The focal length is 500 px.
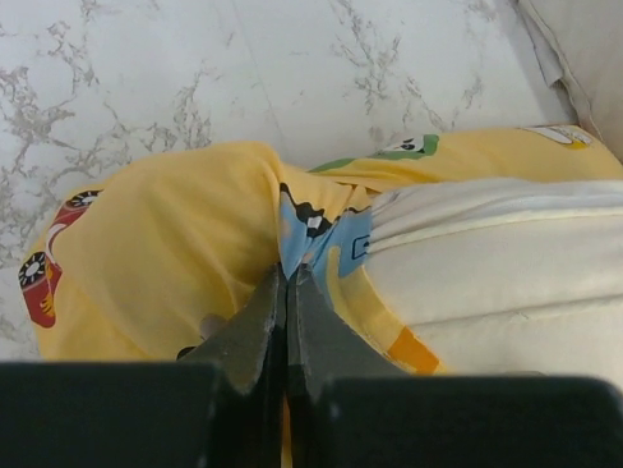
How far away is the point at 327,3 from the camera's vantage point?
385 mm

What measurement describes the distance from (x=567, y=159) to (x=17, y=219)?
0.33 m

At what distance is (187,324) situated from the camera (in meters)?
0.14

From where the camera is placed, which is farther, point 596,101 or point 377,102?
point 596,101

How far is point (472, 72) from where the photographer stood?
452mm

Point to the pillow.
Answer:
(526, 276)

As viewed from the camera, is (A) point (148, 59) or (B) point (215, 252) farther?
(A) point (148, 59)

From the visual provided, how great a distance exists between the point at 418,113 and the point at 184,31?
0.642ft

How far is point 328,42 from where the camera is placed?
0.38 metres

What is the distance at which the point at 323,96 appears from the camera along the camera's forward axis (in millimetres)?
368

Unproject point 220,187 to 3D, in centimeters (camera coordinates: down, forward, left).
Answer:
(-1.3, 14.1, 2.6)

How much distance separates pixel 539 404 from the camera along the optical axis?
3.5 centimetres

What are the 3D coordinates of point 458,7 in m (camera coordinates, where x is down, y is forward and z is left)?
(-0.210, 0.459, -0.136)

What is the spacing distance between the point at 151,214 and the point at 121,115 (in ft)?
0.59

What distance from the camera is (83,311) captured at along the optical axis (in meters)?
0.16

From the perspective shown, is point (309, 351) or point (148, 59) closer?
point (309, 351)

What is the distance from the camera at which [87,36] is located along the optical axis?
291mm

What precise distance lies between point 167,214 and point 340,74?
0.896 ft
